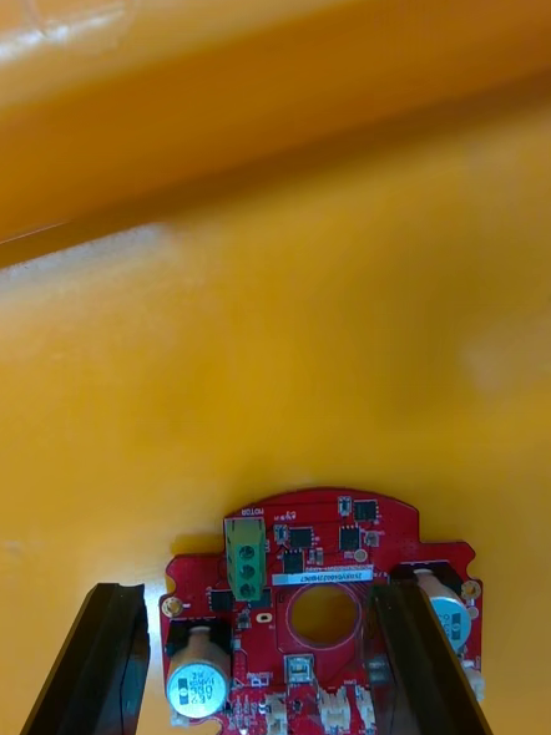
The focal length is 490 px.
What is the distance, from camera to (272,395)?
12.7 cm

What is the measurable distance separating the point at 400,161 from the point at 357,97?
0.017 m

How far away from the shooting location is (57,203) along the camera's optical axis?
112 mm

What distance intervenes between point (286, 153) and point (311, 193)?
0.011m

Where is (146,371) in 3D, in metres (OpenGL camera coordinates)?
(-0.033, -0.001, -0.123)

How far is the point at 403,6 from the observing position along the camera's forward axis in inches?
4.24

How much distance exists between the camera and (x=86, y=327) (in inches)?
4.71

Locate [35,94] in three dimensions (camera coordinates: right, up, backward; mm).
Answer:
(-53, 61, -107)

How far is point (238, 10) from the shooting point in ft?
0.347

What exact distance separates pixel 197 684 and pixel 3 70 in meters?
0.150

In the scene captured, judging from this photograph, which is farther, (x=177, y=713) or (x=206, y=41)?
(x=177, y=713)

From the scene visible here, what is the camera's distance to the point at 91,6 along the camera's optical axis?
0.340 feet

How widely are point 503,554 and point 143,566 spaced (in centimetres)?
10.5

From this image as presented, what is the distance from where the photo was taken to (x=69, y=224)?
0.113 metres

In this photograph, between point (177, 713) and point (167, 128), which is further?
point (177, 713)

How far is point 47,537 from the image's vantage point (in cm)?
13.4

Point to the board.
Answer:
[311, 566]
